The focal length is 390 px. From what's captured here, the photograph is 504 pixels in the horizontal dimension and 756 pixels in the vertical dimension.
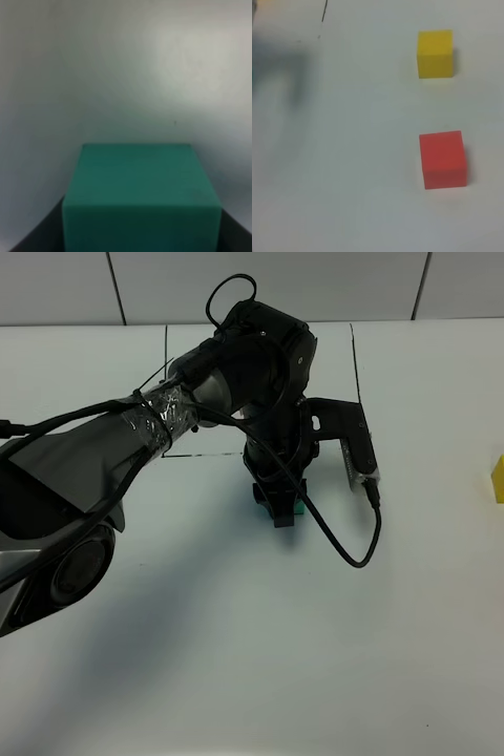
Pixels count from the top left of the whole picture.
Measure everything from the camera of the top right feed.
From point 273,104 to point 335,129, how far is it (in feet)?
0.31

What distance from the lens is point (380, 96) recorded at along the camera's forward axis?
1.556 feet

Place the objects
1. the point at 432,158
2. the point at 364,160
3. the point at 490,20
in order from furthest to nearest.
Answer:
the point at 490,20 > the point at 364,160 > the point at 432,158

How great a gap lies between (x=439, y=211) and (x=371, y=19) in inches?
12.12

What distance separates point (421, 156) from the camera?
371 millimetres

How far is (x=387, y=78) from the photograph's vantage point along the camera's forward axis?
492mm

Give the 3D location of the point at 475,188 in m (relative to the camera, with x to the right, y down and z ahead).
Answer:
(0.094, 0.061, 0.387)

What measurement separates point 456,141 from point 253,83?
0.932 feet

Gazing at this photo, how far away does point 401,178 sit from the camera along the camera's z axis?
0.40m

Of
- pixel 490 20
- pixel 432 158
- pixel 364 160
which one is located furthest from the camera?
pixel 490 20

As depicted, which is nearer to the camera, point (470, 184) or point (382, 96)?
point (470, 184)

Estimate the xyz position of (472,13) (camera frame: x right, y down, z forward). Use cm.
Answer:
(13.0, -15.4, 54.5)

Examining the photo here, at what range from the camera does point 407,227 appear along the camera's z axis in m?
0.37

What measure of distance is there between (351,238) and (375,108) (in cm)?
15.7

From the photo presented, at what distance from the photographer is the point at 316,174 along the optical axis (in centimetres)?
42.0

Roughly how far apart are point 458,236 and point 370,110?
0.18 metres

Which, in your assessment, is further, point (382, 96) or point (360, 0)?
point (360, 0)

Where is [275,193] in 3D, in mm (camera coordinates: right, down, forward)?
(-107, 70, 412)

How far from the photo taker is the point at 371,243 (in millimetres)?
368

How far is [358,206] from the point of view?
0.39 metres

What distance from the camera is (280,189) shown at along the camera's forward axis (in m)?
0.41

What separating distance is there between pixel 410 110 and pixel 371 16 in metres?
0.19

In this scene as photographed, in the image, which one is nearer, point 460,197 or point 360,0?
point 460,197
